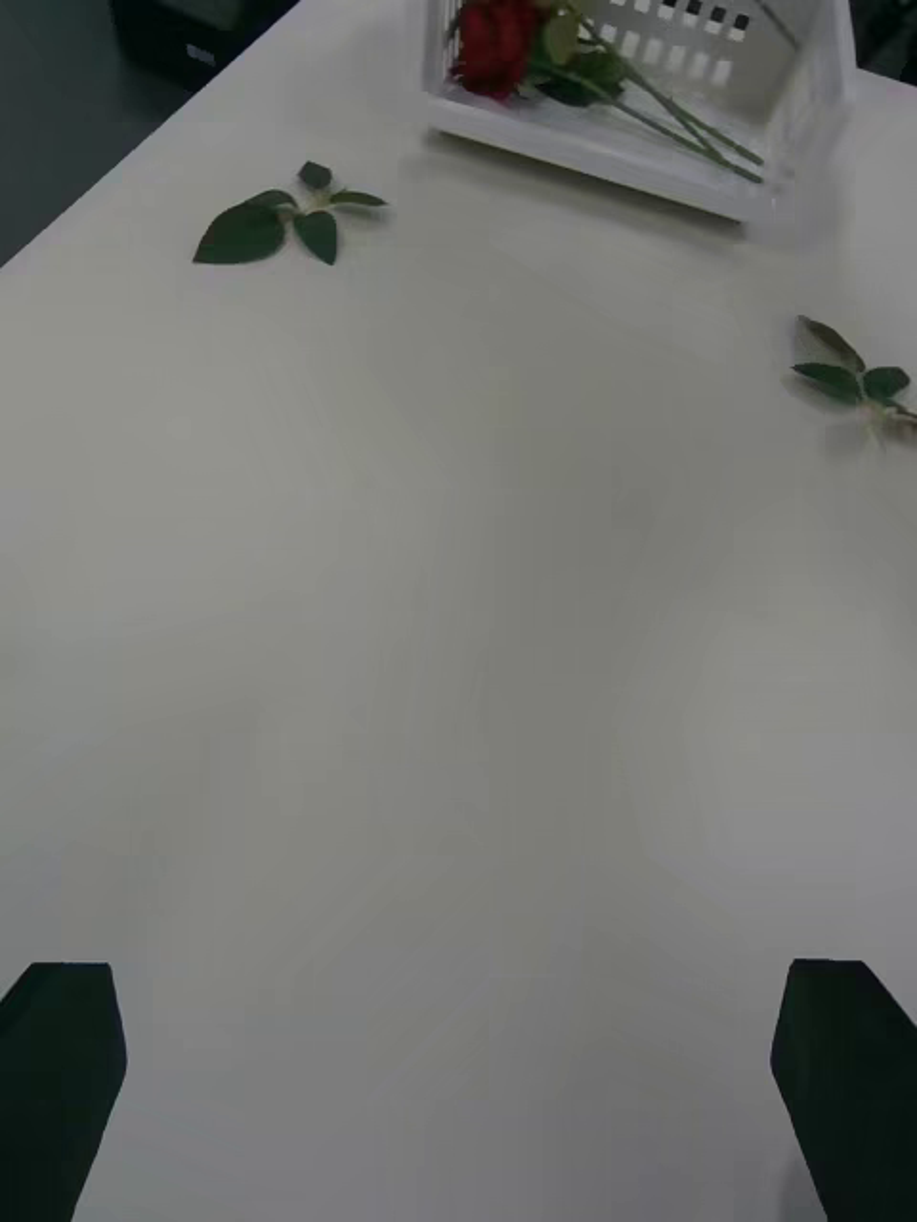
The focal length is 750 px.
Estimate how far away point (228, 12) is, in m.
1.966
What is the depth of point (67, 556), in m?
0.397
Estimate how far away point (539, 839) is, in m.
0.359
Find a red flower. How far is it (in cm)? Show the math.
Pixel: (497, 42)
Opposite edges: (458, 42), (532, 51)
Span in the image = sqrt((532 - 458)^2 + (51 - 42)^2) = 75 px
Real span: about 6.8 cm
Depth = focal length * real span / span in the image = 750 * 6.8 / 75 = 68.0 cm
